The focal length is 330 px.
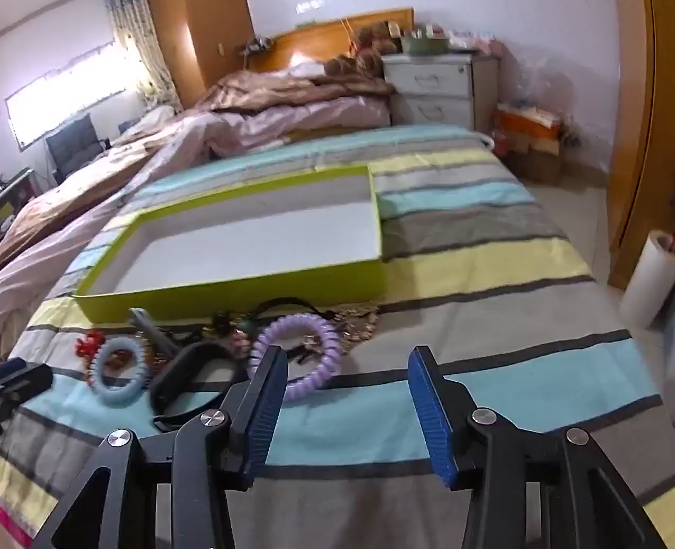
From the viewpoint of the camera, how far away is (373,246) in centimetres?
24.5

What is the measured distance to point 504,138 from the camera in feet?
3.888

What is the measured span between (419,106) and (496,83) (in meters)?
0.455

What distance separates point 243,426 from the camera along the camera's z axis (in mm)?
73

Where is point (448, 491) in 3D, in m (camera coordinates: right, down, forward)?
(0.046, 0.091, 0.108)

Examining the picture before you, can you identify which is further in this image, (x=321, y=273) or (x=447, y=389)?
(x=321, y=273)

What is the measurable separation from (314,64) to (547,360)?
79.15 inches

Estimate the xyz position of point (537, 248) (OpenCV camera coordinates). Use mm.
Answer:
(149, -19, 209)

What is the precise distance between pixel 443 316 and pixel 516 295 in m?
0.051

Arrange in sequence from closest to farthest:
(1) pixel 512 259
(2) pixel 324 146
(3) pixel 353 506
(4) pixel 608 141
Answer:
(3) pixel 353 506, (1) pixel 512 259, (2) pixel 324 146, (4) pixel 608 141

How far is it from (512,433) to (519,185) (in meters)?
0.286

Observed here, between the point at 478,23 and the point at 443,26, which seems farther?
the point at 443,26

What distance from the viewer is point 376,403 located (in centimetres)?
14.9

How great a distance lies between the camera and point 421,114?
121.5 cm

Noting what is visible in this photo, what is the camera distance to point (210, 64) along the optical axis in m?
1.974

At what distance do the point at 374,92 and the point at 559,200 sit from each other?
910 millimetres

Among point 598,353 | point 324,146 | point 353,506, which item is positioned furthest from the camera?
point 324,146

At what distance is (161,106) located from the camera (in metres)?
2.265

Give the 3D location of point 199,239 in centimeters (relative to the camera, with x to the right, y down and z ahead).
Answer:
(-13.8, -3.5, 30.4)

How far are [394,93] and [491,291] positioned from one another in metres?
1.304

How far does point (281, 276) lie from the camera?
7.17 inches

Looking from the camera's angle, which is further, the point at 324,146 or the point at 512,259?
the point at 324,146

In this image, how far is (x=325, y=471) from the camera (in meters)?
0.126
